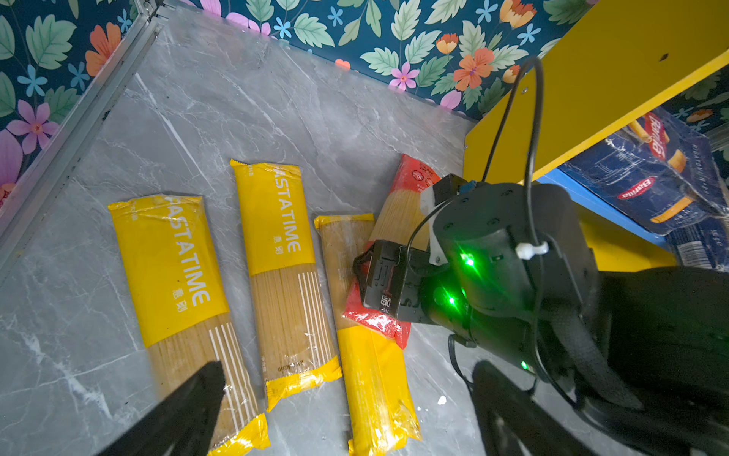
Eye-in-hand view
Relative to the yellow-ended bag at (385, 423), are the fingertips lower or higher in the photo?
higher
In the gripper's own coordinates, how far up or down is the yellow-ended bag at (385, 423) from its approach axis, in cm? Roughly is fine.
down: 21 centimeters
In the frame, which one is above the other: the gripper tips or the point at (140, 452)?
the gripper tips
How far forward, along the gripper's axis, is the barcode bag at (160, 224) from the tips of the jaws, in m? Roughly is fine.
approximately 0.19 meters
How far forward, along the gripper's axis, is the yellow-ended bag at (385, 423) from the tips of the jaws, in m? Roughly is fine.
approximately 0.09 meters
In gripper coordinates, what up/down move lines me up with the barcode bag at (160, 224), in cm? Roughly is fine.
down: 3 centimeters
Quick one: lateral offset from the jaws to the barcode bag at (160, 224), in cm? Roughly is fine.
left: 20 centimeters
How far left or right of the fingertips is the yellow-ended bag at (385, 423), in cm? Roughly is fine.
right: 4 centimeters
